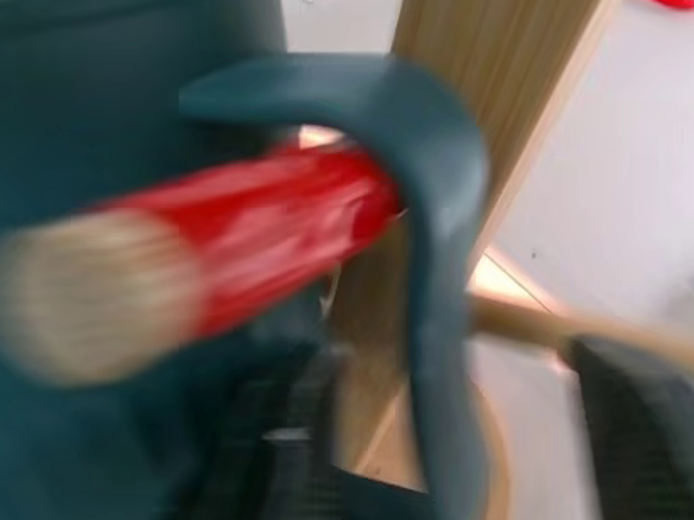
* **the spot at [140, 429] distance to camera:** 8 centimetres
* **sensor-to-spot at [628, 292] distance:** 29 centimetres
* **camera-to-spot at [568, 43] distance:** 9 centimetres
